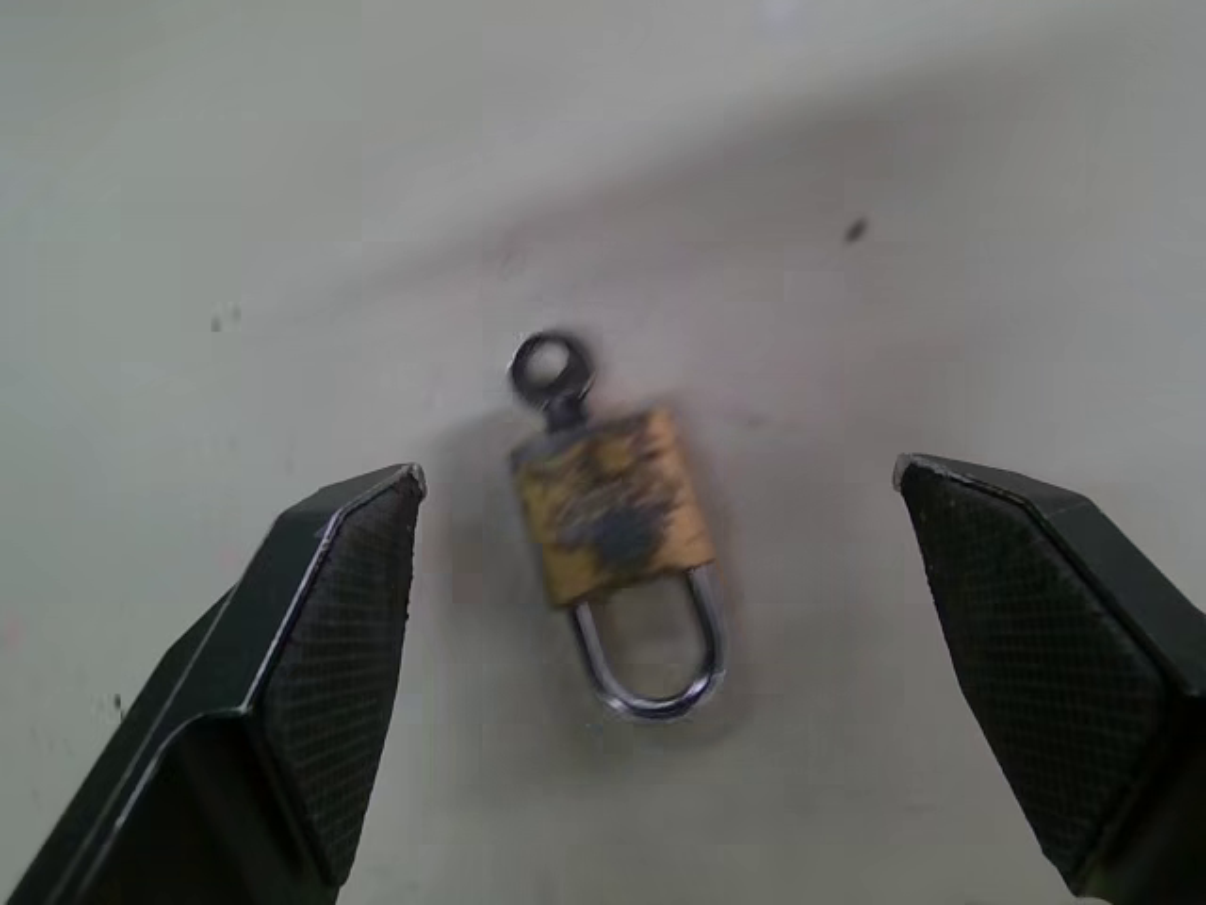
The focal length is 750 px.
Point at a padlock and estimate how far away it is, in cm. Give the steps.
Pixel: (605, 491)
Edge pixels: (560, 333), (673, 718)
Size in the image = sqrt((673 - 560)^2 + (718 - 333)^2) = 401 px
Real size ≈ 5.9 cm
Distance from the camera = focal length * real size / size in the image = 750 * 5.9 / 401 = 11.0 cm
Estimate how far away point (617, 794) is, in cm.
9.3
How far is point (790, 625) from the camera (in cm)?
10.0
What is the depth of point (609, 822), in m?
0.092
